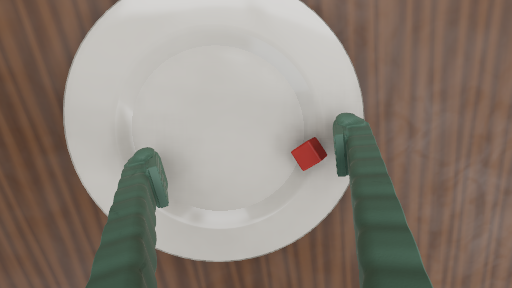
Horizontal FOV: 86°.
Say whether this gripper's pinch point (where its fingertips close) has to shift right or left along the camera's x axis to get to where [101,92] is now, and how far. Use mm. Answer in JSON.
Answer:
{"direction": "left", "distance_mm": 122}

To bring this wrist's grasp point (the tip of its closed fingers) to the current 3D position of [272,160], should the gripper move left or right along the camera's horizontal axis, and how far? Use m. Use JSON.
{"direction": "right", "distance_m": 0.022}

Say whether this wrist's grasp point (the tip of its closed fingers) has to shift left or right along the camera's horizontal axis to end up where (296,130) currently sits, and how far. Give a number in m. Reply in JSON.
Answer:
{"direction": "right", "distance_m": 0.044}

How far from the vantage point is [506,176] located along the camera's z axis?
288 mm

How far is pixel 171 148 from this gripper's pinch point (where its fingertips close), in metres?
0.077

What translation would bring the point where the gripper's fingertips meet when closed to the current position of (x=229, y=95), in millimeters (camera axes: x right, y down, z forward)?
(-17, -50, 12)

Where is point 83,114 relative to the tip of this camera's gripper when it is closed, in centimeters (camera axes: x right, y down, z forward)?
(-13.9, -3.2, 0.0)

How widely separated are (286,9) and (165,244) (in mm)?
241

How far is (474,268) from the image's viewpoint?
0.324m

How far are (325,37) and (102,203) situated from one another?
24.6cm

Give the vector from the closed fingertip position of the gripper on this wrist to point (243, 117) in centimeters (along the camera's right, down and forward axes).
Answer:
(-0.5, -3.1, 1.9)

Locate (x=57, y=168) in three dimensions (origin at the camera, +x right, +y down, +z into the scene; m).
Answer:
(-0.190, 0.023, 0.265)

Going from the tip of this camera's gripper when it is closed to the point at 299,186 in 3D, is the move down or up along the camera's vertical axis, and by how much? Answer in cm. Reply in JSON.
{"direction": "down", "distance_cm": 3.4}

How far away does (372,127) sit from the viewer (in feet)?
0.871

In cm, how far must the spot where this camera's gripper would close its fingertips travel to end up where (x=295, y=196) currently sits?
7.1

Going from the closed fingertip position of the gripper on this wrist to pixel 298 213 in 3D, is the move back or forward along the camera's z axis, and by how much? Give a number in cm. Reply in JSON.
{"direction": "forward", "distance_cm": 3.9}

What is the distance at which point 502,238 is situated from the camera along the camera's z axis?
1.024 feet

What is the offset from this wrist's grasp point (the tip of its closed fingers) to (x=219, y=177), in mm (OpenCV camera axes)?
(-29, 25, 36)

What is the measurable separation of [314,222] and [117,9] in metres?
0.251

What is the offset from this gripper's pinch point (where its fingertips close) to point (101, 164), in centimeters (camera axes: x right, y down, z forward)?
(-13.2, 1.1, 1.5)
